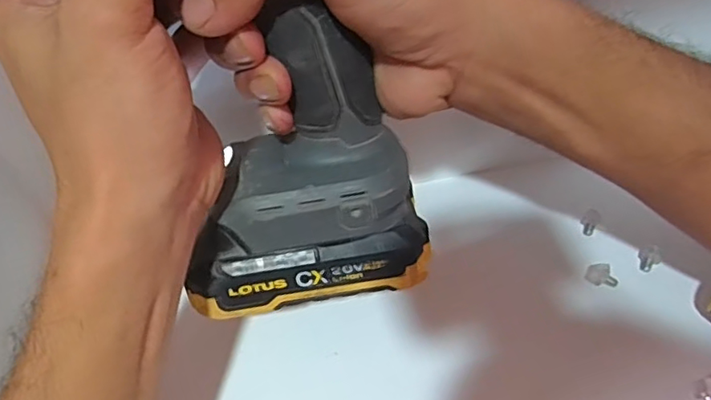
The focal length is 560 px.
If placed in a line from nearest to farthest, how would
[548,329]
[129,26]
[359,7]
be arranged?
[129,26] → [359,7] → [548,329]

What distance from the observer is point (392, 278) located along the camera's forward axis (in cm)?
25.8

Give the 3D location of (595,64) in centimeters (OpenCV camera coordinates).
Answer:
(9.1, -5.1, 21.4)

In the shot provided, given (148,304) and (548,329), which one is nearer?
(148,304)

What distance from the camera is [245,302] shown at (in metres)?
0.258

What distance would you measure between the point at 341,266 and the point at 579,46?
13.3 cm

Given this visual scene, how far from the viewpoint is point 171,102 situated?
18.3cm

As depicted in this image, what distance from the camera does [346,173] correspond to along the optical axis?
24.2cm

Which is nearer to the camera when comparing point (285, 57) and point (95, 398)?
point (95, 398)

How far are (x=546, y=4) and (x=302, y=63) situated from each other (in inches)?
3.73

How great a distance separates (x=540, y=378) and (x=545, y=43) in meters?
0.203

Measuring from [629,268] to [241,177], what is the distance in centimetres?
23.4

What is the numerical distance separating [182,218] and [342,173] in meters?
0.070

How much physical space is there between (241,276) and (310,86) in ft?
0.289

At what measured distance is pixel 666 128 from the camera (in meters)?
0.220

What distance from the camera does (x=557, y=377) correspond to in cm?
32.7

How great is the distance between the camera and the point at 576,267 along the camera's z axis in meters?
0.336

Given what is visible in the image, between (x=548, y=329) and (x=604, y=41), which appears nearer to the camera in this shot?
(x=604, y=41)

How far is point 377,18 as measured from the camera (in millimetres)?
196

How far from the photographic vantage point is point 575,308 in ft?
1.080

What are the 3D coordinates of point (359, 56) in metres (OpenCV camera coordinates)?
(0.001, -0.059, 0.232)

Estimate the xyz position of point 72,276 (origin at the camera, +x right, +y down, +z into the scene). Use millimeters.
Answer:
(-92, 25, 183)

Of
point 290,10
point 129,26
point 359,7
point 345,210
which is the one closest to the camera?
point 129,26
